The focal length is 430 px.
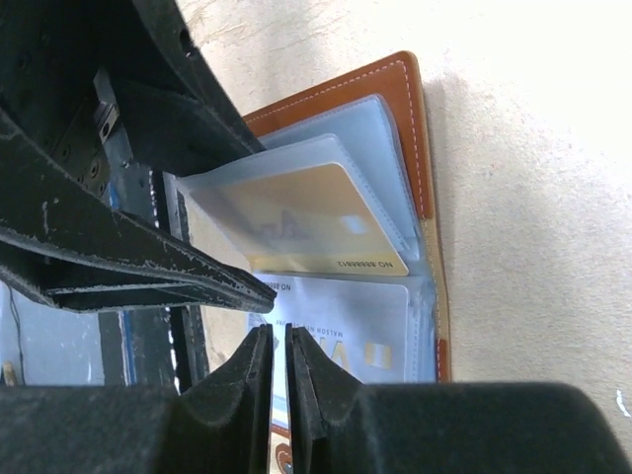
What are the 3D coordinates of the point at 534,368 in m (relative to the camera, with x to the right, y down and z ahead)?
(0.069, 0.042, 0.139)

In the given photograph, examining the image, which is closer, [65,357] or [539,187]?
[539,187]

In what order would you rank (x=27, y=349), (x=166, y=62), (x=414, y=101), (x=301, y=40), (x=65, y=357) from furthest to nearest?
(x=27, y=349), (x=65, y=357), (x=301, y=40), (x=414, y=101), (x=166, y=62)

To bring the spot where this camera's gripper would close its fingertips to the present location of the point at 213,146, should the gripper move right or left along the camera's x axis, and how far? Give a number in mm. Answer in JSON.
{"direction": "left", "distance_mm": 25}

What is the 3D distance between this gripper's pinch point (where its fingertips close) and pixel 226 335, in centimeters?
11.0

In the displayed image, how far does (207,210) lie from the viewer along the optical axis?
0.189 m

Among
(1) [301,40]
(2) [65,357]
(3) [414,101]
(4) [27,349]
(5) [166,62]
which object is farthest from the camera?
(4) [27,349]

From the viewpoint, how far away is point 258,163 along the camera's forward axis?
15.1 centimetres

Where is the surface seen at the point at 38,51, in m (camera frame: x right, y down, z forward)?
(-0.070, -0.047, 0.103)

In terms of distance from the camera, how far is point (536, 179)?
0.139m

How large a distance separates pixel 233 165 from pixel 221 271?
0.044 meters

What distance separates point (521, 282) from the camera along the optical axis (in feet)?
0.464

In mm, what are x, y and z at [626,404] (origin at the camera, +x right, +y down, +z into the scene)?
(86, 46, 123)

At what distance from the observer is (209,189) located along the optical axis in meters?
0.176

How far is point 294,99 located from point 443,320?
0.107m

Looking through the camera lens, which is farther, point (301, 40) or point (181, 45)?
point (301, 40)

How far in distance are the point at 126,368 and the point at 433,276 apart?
0.852 ft

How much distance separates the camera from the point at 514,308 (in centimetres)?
14.3

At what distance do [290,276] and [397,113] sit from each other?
0.083 m

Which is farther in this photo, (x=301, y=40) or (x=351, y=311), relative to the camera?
(x=301, y=40)

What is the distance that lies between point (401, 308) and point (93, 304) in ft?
0.367

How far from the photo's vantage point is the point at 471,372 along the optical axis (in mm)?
151

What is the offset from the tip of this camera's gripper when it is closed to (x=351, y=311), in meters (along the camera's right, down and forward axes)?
(0.026, -0.009, 0.023)

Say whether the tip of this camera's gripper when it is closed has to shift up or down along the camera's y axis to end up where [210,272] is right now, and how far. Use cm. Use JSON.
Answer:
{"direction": "up", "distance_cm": 2.6}

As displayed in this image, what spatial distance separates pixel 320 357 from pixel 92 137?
0.363ft

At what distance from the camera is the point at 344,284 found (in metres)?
0.171

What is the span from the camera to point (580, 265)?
5.16 inches
